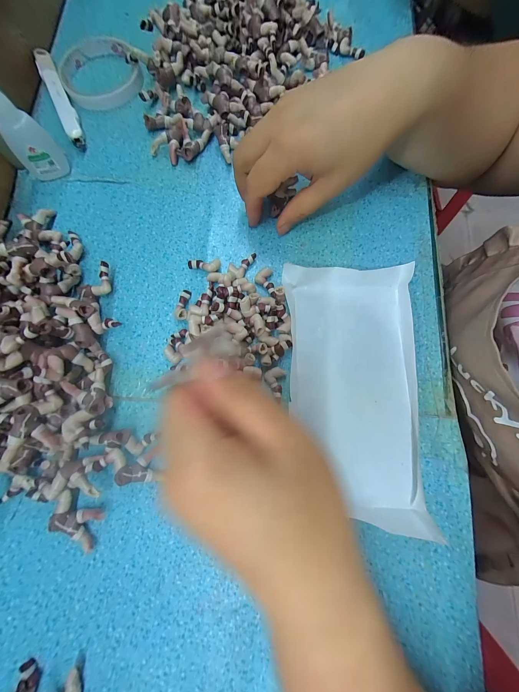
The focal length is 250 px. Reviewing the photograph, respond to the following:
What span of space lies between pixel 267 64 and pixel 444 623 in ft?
1.677

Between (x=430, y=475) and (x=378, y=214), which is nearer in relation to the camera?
(x=430, y=475)

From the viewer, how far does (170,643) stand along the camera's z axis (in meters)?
0.173

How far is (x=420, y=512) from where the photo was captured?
0.584ft

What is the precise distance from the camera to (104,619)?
17.6 cm

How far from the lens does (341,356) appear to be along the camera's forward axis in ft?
0.692

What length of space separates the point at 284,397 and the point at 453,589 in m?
0.180

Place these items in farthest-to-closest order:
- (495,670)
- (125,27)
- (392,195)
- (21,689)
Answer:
1. (495,670)
2. (125,27)
3. (392,195)
4. (21,689)

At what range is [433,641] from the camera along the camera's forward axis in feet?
0.570

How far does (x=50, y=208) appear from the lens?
0.239 m

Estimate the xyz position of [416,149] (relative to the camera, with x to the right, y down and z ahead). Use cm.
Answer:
(12.4, -15.6, 19.7)

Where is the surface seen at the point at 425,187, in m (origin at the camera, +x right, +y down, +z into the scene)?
(0.164, -0.156, 0.246)

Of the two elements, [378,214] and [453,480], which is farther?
[378,214]

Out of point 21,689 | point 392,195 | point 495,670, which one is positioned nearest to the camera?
point 21,689

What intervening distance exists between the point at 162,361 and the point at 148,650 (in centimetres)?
20.1

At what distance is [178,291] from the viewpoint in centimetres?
22.5

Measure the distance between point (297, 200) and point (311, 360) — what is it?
0.132m

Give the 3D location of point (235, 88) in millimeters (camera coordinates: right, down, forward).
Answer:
(-24, -257, 249)

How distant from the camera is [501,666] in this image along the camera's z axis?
1.382 ft

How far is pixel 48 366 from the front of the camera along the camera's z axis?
17.4 cm

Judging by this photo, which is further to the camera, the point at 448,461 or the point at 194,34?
the point at 194,34

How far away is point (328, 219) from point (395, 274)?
0.081 m

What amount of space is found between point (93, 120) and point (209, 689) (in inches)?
19.72
